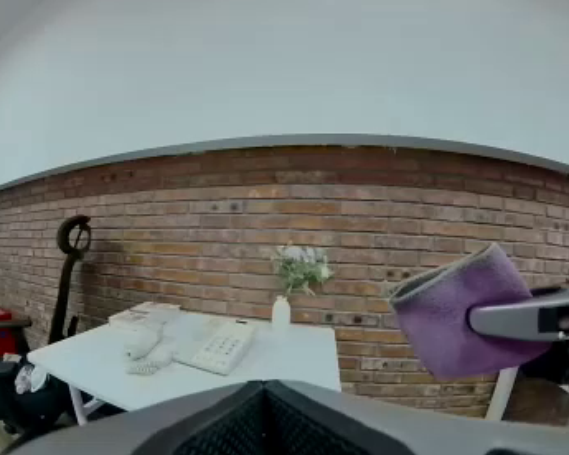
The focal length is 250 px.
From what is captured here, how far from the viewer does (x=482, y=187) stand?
34.09 inches

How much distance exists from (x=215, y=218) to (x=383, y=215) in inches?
25.72

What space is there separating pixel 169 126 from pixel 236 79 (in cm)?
31.1

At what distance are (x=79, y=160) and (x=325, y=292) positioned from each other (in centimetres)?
126.3

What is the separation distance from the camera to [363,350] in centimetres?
88.0

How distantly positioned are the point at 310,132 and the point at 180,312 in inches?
34.51

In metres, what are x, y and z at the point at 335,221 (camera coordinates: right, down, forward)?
(0.191, -0.023, 0.931)

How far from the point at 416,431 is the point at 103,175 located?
4.781ft

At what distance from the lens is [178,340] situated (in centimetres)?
68.4

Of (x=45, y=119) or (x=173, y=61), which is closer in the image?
(x=173, y=61)

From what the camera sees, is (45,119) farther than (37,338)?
No

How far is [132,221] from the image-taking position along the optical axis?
3.440ft

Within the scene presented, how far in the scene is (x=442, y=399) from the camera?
820 millimetres

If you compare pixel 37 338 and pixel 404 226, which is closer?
pixel 404 226

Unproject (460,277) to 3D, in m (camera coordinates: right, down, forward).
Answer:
(0.158, 0.041, 0.198)

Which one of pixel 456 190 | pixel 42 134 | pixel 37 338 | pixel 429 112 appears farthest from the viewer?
pixel 37 338

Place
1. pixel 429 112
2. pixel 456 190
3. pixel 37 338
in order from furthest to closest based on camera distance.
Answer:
pixel 37 338, pixel 456 190, pixel 429 112

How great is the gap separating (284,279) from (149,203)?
2.319 feet

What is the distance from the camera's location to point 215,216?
0.993 metres

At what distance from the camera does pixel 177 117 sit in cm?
88.8

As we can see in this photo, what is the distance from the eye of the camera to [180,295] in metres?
0.991

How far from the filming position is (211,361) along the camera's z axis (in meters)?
0.525

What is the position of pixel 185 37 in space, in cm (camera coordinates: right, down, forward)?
(-39.9, -83.6, 90.6)
